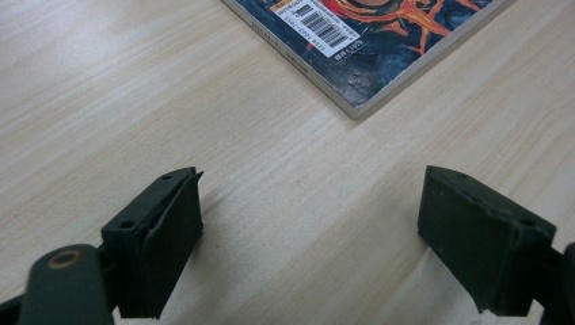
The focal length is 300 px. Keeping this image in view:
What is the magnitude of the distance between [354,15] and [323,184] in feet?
0.265

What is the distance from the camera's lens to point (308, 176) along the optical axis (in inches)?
4.36

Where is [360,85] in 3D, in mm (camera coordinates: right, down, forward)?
(29, -31, 119)

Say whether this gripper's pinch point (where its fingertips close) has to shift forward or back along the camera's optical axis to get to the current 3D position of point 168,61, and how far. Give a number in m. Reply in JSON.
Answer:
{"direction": "forward", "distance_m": 0.019}

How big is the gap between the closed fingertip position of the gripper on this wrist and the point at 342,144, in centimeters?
1.9

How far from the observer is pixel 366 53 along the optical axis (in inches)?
4.93

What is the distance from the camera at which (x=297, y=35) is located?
0.129 m

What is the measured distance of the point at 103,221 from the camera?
104 millimetres

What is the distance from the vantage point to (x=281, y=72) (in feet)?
0.427

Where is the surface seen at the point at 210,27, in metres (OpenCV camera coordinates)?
(-0.037, -0.065, 0.141)

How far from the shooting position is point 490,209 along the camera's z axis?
0.212ft

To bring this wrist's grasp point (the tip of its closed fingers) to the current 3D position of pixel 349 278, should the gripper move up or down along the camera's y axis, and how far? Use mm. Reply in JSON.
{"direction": "down", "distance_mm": 31}

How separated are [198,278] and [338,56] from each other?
0.334 feet

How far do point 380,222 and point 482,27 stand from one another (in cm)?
11.1

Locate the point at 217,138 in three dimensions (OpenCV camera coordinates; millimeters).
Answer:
(-28, -10, 117)

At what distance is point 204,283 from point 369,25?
0.126m

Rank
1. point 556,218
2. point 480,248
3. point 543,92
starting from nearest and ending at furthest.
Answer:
point 480,248 < point 556,218 < point 543,92

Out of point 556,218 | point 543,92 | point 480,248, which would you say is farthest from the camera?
point 543,92

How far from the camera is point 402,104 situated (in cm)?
12.3

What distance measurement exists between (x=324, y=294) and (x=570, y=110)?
4.98 inches

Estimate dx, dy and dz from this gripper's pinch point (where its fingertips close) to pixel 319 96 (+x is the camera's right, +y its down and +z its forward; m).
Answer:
(0.004, -0.035, 0.012)

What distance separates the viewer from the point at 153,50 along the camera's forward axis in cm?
13.5

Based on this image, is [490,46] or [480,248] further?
[490,46]

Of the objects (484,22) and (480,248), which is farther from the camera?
(484,22)

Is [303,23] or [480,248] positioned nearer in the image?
[480,248]

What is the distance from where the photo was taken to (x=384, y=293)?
95mm
